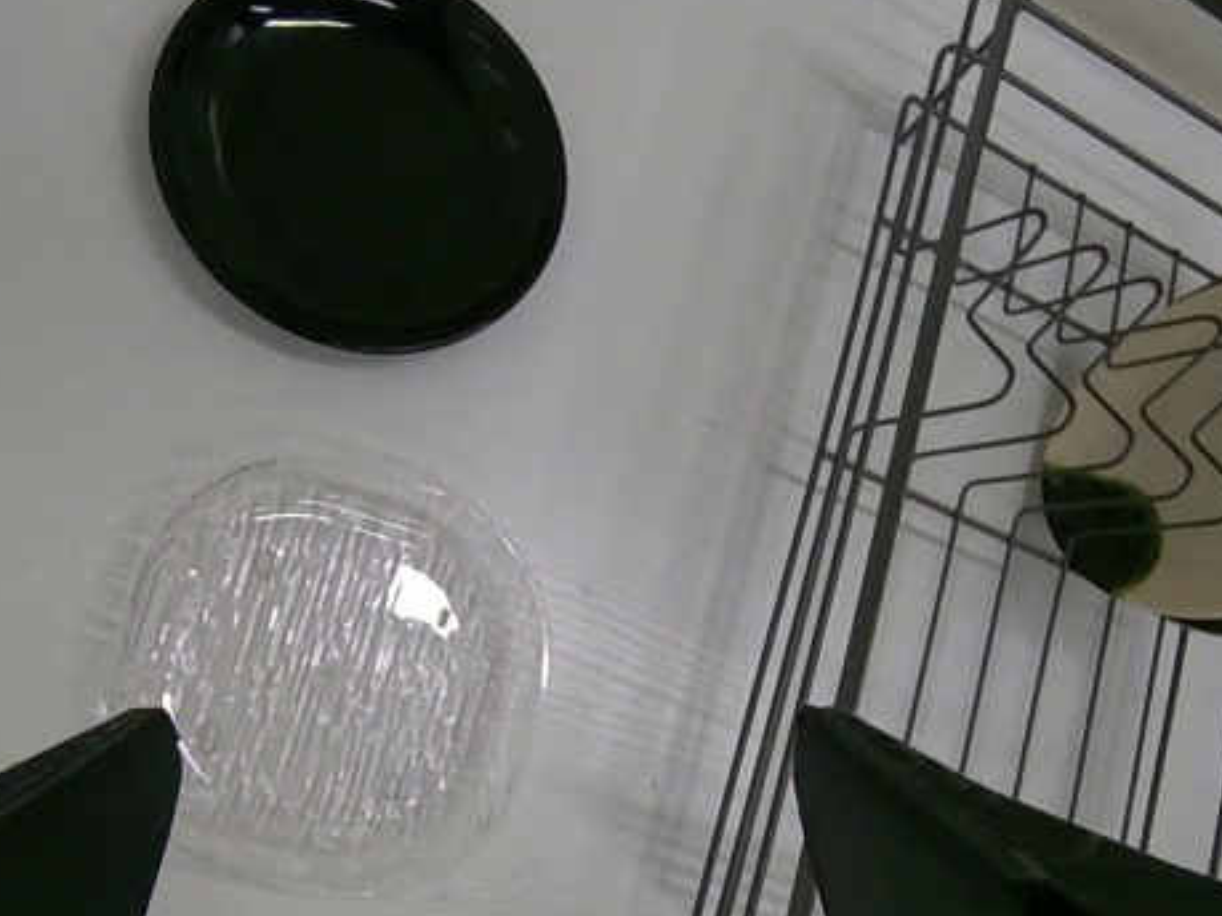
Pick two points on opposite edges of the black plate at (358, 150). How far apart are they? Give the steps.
True size ≈ 14.9 cm
Edges: (153, 158), (565, 158)
Size in the image = 565 - 153 = 412 px
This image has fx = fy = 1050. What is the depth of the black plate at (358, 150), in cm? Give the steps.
Distance from the camera = focal length * true size / size in the image = 1050 * 14.9 / 412 = 38.0 cm
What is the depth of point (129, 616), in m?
0.346
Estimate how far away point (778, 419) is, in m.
0.433
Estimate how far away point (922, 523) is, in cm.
44.8
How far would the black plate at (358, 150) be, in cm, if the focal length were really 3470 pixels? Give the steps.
Distance from the camera = focal length * true size / size in the image = 3470 * 14.9 / 412 = 125.5 cm
